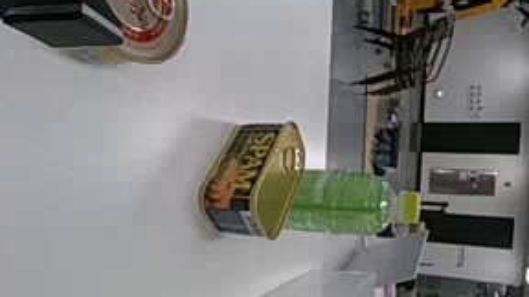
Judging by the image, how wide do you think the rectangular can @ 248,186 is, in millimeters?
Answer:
A grasp on the rectangular can @ 248,186 requires a jaw opening of about 71 mm.
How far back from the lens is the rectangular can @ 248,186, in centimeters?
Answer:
Along the camera's viewing axis, the rectangular can @ 248,186 is 29.2 cm out.
